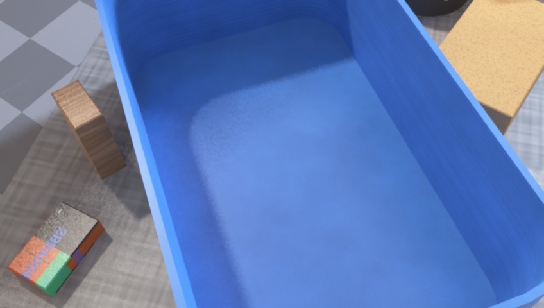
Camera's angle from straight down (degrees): 34
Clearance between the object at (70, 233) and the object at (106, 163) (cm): 3
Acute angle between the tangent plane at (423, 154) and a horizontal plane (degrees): 90
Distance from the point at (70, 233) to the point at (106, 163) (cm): 6
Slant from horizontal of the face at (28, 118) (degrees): 0
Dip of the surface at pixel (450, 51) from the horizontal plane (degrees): 0
